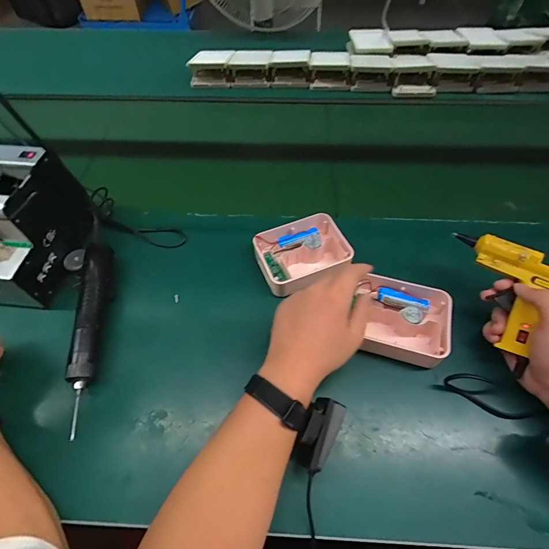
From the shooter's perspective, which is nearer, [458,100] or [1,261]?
[1,261]

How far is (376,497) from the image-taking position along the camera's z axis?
36.0cm

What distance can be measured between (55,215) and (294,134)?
0.685 meters

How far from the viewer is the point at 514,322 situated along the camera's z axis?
40.0cm

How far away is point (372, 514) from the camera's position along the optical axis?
353 mm

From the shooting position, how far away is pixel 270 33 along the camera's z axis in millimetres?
1196

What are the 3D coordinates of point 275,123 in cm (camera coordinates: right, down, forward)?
(0.2, -41.4, 91.3)

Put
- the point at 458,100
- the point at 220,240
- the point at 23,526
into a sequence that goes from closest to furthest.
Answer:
the point at 23,526, the point at 220,240, the point at 458,100

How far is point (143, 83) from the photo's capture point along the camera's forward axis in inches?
38.41

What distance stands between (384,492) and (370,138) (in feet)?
2.811

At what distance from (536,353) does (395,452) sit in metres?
0.194

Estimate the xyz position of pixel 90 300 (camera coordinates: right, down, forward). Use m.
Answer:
(-0.250, 0.036, 0.451)

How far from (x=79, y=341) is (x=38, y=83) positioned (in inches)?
38.57

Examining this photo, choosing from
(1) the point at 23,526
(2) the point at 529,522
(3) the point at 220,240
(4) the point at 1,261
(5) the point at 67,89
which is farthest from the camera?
(5) the point at 67,89

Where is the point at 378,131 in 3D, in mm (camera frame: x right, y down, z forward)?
(282, -391, 907)

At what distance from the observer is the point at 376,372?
16.80 inches

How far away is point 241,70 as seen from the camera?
0.868 metres

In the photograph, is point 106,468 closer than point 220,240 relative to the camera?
Yes

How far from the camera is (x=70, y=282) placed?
1.653ft

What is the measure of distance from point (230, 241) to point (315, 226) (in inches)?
5.51

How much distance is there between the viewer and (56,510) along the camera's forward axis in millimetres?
346

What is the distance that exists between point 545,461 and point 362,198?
81.2 centimetres
